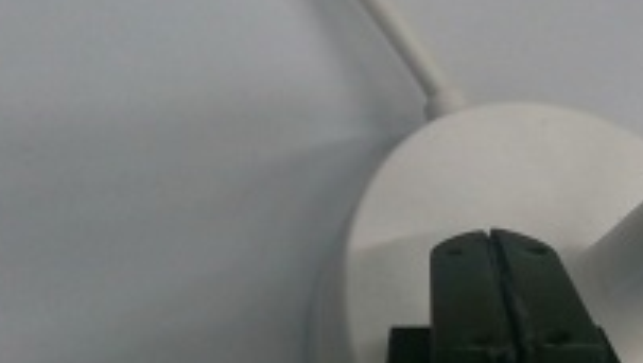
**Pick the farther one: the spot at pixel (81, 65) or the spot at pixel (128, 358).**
the spot at pixel (81, 65)

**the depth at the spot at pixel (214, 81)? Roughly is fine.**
168 millimeters

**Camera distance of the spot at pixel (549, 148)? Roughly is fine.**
140 millimeters

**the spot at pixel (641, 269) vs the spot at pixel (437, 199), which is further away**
the spot at pixel (437, 199)

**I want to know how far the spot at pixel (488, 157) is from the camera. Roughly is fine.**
135 millimeters

